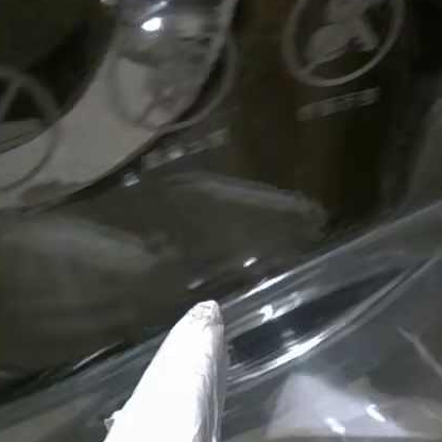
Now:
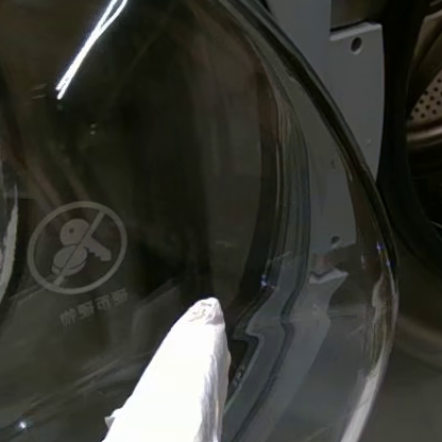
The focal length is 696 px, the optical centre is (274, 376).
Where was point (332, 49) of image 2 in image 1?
out of view
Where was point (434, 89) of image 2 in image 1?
out of view
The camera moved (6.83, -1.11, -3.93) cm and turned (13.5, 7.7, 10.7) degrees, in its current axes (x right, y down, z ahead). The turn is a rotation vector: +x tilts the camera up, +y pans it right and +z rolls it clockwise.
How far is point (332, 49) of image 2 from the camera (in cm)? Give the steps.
Match in image 1: out of view, so can't triangulate
Depth by eye ≈ 36.5 cm
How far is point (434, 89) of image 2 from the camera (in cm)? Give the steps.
Match in image 1: out of view, so can't triangulate
Depth by eye ≈ 103.6 cm
